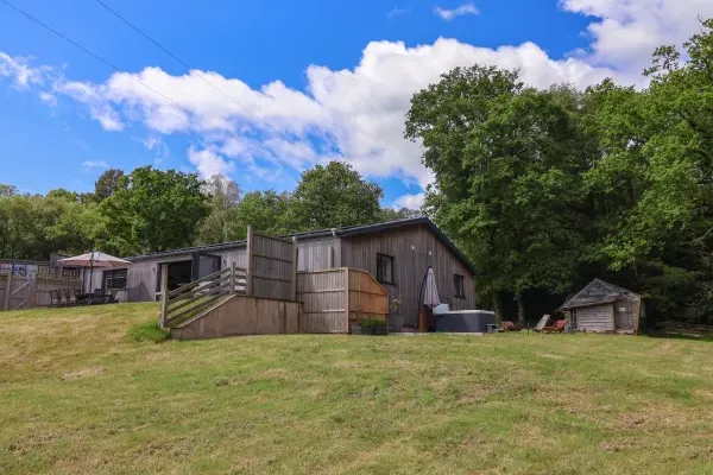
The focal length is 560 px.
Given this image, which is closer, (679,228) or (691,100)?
(691,100)

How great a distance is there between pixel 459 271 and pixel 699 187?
11615 mm

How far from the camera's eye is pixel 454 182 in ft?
116

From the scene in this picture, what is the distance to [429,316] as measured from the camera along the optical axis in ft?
74.4

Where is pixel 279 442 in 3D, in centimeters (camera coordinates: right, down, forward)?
(-94, 250, 683)

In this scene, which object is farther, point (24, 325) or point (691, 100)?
point (691, 100)

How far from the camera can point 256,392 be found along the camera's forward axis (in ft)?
29.9

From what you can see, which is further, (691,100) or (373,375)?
(691,100)

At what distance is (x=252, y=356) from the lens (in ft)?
38.8

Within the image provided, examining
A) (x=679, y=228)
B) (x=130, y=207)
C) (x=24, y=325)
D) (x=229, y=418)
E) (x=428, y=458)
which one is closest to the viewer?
(x=428, y=458)

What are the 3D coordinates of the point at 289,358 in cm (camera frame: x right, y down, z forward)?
(-139, 249, 1156)

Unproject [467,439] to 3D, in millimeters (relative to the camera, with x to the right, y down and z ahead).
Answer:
(1336, 2436, 6723)

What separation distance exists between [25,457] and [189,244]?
40.4 m

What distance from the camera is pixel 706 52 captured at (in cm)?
2570

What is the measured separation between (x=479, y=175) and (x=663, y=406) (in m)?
25.5

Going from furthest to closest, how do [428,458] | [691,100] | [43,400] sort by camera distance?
[691,100] > [43,400] > [428,458]

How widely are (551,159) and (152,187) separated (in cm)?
2952

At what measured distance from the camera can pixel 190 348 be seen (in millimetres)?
13453

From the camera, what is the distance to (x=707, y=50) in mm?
25516

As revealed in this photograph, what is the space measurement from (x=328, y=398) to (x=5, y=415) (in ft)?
16.0

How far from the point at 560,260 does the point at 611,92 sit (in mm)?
9673

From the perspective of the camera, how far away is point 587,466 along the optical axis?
5.90 m

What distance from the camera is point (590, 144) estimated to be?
35875 millimetres
